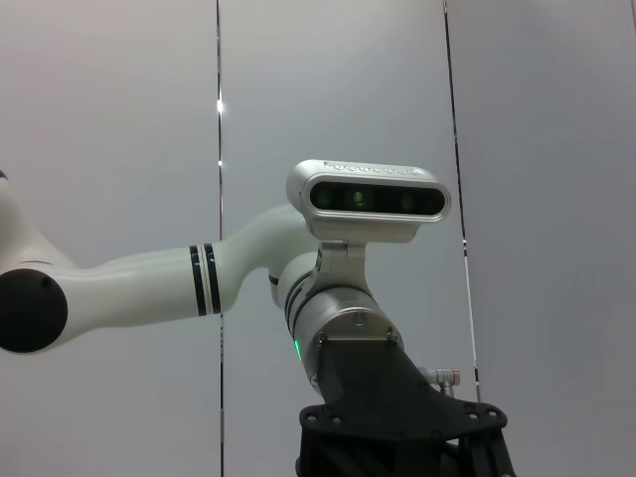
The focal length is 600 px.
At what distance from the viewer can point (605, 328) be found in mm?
705

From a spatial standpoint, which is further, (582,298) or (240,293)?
(240,293)

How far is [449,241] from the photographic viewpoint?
3.302 feet

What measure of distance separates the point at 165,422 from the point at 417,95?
0.663 meters

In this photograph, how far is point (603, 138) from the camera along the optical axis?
719mm

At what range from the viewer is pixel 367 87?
3.355 feet

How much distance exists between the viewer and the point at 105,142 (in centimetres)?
89.8

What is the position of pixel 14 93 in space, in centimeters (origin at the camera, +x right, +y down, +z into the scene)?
(-44.8, -21.1, 87.6)

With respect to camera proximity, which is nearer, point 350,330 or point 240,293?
point 350,330

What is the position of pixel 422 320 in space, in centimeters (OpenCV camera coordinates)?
(15.8, 13.0, 96.8)

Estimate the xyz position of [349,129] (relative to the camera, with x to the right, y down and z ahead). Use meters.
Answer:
(0.041, -0.184, 1.000)

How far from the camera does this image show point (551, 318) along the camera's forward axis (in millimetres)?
801

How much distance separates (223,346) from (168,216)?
8.26 inches

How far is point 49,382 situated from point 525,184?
2.340ft

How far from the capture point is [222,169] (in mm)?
936

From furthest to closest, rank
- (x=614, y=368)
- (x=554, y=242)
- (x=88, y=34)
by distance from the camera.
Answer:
(x=88, y=34) > (x=554, y=242) > (x=614, y=368)

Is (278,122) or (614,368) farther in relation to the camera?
(278,122)

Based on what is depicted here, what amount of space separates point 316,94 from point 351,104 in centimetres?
6.1

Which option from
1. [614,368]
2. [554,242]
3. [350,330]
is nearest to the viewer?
[350,330]

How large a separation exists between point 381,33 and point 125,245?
56.1 centimetres

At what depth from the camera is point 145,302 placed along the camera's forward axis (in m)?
0.475

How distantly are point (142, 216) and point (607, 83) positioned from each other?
643 millimetres

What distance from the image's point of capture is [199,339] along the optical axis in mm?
879
